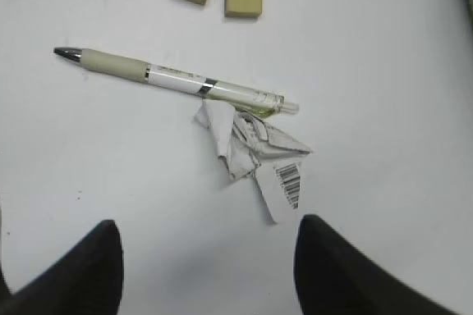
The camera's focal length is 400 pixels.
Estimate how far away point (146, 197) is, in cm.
24.9
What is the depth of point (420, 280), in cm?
27.4
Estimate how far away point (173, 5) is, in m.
0.241
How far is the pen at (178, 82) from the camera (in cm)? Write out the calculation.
True span ≈ 14.8 cm
Edge pixels: (54, 52), (296, 112)
Span in pixels = √((296 − 54)² + (112 − 52)²) = 249 px
Depth = focal length × true span / span in pixels = 400 × 14.8 / 249 = 23.8 cm
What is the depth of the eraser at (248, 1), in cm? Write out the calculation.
True span ≈ 2.1 cm
Edge pixels: (225, 1), (262, 1)
Span in pixels = 262 − 225 = 37 px
Depth = focal length × true span / span in pixels = 400 × 2.1 / 37 = 22.7 cm
